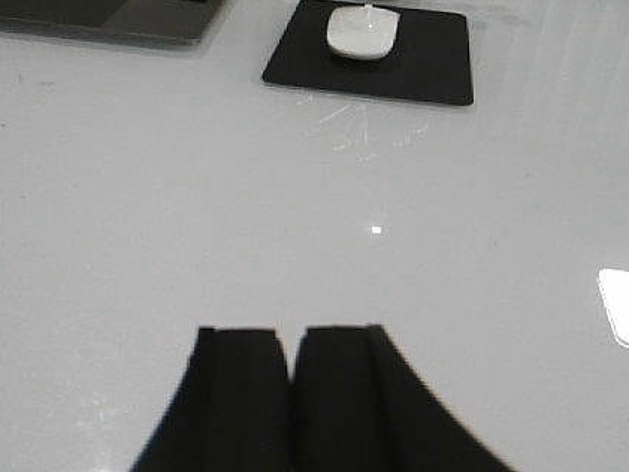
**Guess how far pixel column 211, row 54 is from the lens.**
60.3 cm.

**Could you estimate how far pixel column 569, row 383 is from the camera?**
33.9 cm.

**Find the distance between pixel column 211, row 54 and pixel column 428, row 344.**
35.2 cm.

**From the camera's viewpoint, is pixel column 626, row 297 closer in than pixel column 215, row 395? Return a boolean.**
False

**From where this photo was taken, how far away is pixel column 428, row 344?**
35.0 cm.

